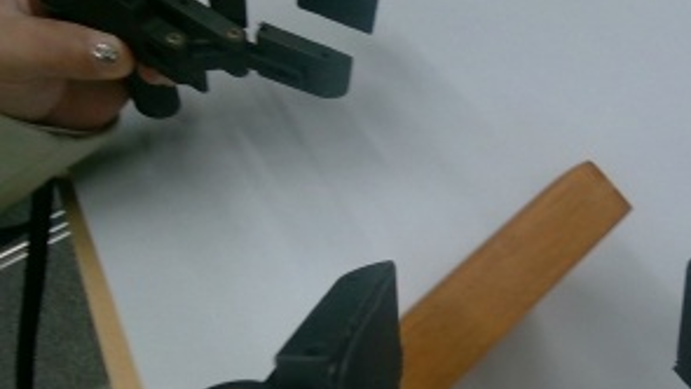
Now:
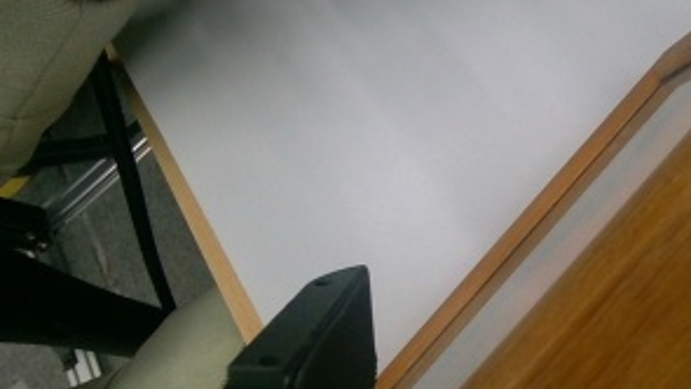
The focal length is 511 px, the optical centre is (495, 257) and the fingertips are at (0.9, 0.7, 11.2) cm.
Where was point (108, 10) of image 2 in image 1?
[79, 145]
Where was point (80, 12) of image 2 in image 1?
[58, 146]
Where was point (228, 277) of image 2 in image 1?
[125, 373]
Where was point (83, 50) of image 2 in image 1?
[46, 170]
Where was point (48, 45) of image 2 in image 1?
[21, 165]
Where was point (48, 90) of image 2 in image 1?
[2, 196]
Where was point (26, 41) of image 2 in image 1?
[6, 160]
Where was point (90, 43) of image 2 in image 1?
[54, 166]
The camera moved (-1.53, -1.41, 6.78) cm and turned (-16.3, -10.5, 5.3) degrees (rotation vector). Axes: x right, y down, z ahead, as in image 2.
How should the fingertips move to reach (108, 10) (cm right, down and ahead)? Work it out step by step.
In image 1: (79, 145)
Lens distortion: small
With the camera's turn undone = (79, 145) rotated by (16.3, 10.5, -5.3) degrees = (173, 39)
Parallax in x = 173 - 108 = 65 px
Pixels from centre = 173 - 495 = -322 px
Depth = (focal length · move right - pixels from centre · move ahead) / parallax = (511 · (-1.53) - (-322) · 6.78) / 65 = (-781.83 - (-2183.16)) / 65 = 1401.33 / 65 = 21.6 cm
Right of the camera ≈ -16.6 cm
Down from the camera ≈ -10.5 cm
From the fingertips = (right, down, depth) - fingertips = (-16.6, -10.5, 21.6) - (0.9, 0.7, 11.2) = (-17.5, -11.2, 10.4) cm
Would the fingertips close on that exact spot? no
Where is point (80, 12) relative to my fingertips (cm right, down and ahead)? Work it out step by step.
In image 1: (58, 146)
Lens distortion: small
With the camera's turn undone = (58, 146) rotated by (16.3, 10.5, -5.3) degrees = (156, 43)
Parallax in x = 156 - 80 = 76 px
Pixels from centre = 156 - 495 = -339 px
Depth = (focal length · move right - pixels from centre · move ahead) / parallax = (511 · (-1.53) - (-339) · 6.78) / 76 = (-781.83 - (-2298.42)) / 76 = 1516.59 / 76 = 20.0 cm
Right of the camera ≈ -16.4 cm
Down from the camera ≈ -9.7 cm
From the fingertips = (right, down, depth) - fingertips = (-16.4, -9.7, 20.0) - (0.9, 0.7, 11.2) = (-17.3, -10.4, 8.8) cm
Would the fingertips close on that exact spot? no
